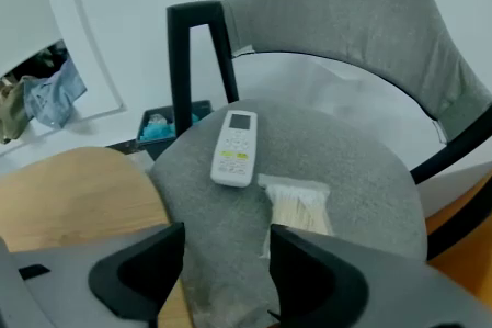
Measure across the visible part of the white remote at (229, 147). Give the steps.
Real size: about 5.5 cm
Endpoints: (215, 146), (256, 151)
Size in the image = sqrt((256 - 215)^2 + (151 - 146)^2) = 41 px
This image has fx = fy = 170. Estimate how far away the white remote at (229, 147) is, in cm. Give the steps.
Depth = focal length * real size / size in the image = 170 * 5.5 / 41 = 22.8 cm
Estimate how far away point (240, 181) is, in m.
0.186
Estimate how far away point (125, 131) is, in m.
0.724
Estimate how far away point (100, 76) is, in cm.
51.9
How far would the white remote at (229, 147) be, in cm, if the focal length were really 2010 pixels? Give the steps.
Depth = focal length * real size / size in the image = 2010 * 5.5 / 41 = 269.6 cm
